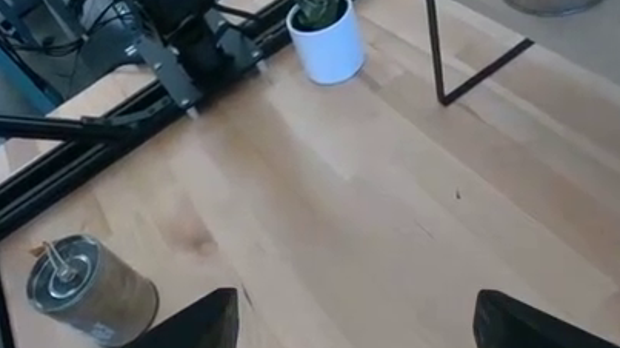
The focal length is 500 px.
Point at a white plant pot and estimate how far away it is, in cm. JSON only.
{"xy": [328, 46], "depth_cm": 54.7}
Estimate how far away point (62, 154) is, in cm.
64.0
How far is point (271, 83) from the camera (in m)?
0.624
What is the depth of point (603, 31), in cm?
31.9
